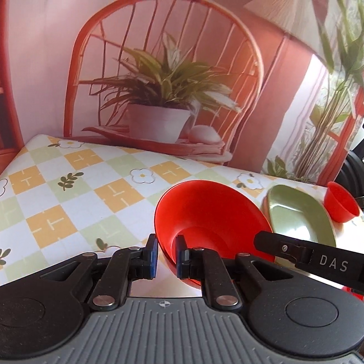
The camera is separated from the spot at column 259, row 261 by 86 mm.
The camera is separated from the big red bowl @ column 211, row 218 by 215 mm.
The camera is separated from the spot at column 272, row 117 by 504 mm.
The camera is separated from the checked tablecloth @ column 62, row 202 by 264 mm.
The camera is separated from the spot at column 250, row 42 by 347 mm.
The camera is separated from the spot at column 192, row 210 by 210 mm.
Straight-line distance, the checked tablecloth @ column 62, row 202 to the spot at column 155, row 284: 173 mm.
